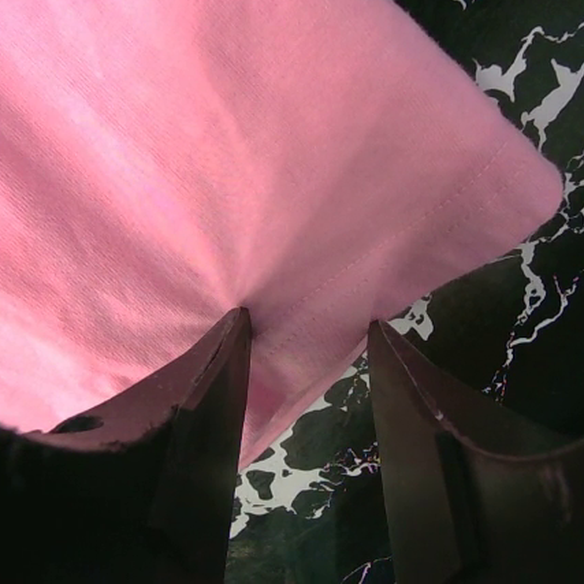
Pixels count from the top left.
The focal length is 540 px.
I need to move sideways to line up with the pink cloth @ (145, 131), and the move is 3 centimeters to the left.
